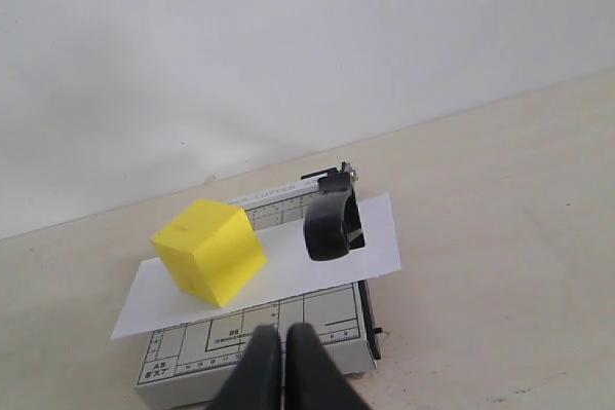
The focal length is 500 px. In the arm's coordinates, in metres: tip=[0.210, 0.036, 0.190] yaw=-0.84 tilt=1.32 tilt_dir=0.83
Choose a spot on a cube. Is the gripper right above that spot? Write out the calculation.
Cube: at (209, 251)
Spot straight below the gripper: below the image
Error right in the image ≈ -0.102 m
Error up in the image ≈ 0.229 m
Image right, in the arm's axes = (cos(yaw), sin(yaw)) = (cos(-0.84), sin(-0.84)) = (0.667, -0.745)
Image up, in the arm's axes = (-sin(yaw), cos(yaw)) = (0.745, 0.667)
Move = error right · image right + error up · image up = -0.102 · (0.667, -0.745) + 0.229 · (0.745, 0.667) = (0.103, 0.229) m
New position = tip + move = (0.210, 0.036) + (0.103, 0.229) = (0.313, 0.265) m
Length of the move = √(0.103² + 0.229²) = 0.251 m
Lined up (within 0.02 m)? 0.251 ≥ 0.02, so no
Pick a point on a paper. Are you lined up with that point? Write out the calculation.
Paper: at (155, 305)
Spot straight below the gripper: below the image
Error right in the image ≈ -0.178 m
Error up in the image ≈ 0.242 m
Image right, in the arm's axes = (cos(yaw), sin(yaw)) = (cos(-0.84), sin(-0.84)) = (0.667, -0.745)
Image up, in the arm's axes = (-sin(yaw), cos(yaw)) = (0.745, 0.667)
Move = error right · image right + error up · image up = -0.178 · (0.667, -0.745) + 0.242 · (0.745, 0.667) = (0.062, 0.294) m
New position = tip + move = (0.210, 0.036) + (0.062, 0.294) = (0.272, 0.330) m
Length of the move = √(0.062² + 0.294²) = 0.300 m
Lined up (within 0.02 m)? 0.300 ≥ 0.02, so no
